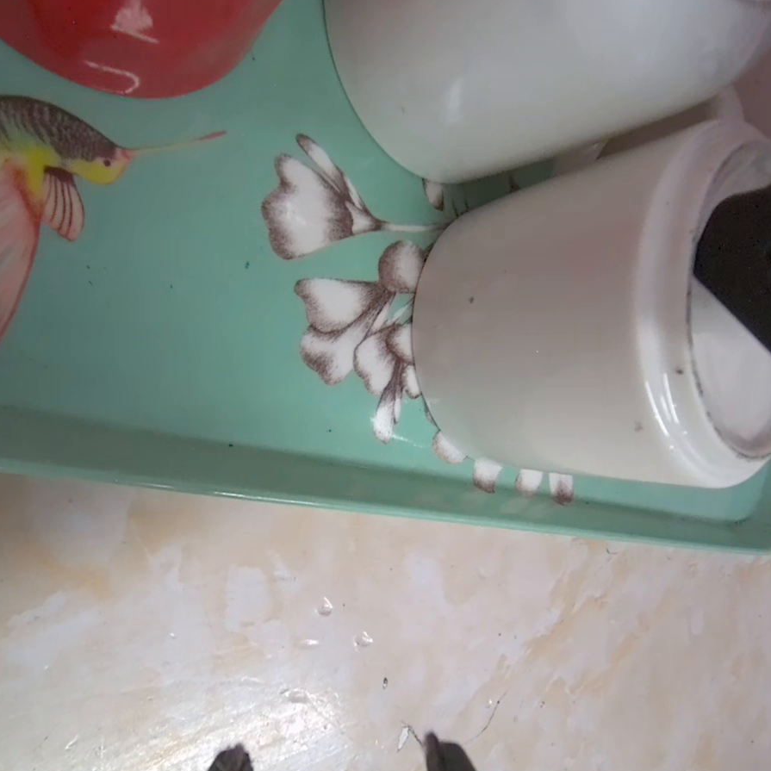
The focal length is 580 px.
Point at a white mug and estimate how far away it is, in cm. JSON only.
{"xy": [494, 62], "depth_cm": 13.3}
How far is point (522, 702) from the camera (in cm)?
22.9
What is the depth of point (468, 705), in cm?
21.4
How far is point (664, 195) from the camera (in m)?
0.128
